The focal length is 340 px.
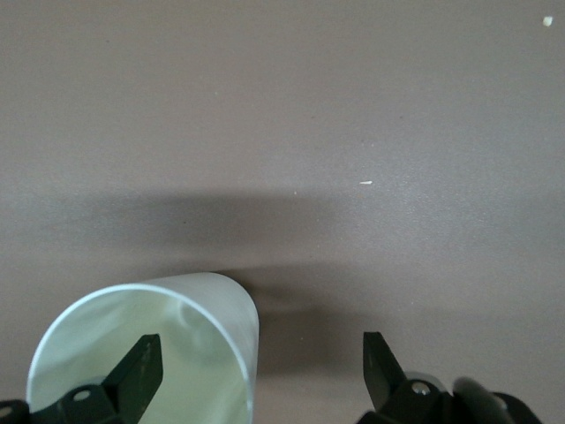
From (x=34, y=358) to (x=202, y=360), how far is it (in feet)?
0.308

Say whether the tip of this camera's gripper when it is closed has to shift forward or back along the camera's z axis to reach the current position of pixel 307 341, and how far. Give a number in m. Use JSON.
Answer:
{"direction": "forward", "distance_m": 0.025}

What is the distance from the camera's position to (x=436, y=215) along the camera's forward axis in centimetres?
18.3

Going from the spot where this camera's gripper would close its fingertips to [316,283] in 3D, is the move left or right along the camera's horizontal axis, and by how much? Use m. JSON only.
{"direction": "right", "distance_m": 0.028}

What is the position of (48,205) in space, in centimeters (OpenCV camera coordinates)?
(-13.9, -0.5, 19.9)

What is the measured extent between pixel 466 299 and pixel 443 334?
23 millimetres

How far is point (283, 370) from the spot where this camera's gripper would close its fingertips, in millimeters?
39

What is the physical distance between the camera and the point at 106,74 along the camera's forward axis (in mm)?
196

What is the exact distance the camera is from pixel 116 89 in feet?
0.642

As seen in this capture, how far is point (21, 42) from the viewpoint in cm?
20.0

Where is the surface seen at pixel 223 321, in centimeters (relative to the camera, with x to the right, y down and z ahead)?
(-2.1, 3.7, 11.8)

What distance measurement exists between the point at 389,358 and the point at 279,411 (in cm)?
9.7

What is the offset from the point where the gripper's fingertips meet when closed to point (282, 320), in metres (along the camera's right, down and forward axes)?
(0.009, 0.000, 0.026)

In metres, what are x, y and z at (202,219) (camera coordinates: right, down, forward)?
(-0.046, 0.003, 0.192)

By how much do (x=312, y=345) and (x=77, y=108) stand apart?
19.2 cm

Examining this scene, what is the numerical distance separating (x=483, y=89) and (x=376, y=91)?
0.185 feet

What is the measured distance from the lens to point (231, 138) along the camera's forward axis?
191mm

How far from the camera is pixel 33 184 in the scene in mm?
200

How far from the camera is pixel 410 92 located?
0.183 m

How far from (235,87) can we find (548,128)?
0.555ft

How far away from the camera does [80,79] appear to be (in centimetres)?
19.7

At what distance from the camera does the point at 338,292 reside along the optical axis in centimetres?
18.7
